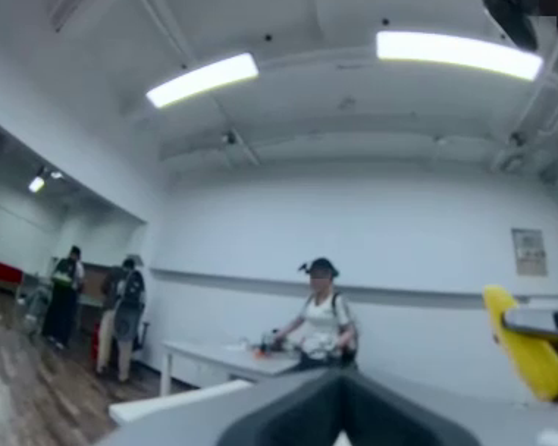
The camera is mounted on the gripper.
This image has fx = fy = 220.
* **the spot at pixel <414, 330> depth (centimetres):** 165
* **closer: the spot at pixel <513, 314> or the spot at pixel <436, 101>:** spot at pixel <513, 314>
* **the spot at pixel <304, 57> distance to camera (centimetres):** 185
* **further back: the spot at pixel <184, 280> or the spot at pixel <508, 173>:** spot at pixel <184, 280>
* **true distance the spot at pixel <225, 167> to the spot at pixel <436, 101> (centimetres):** 292
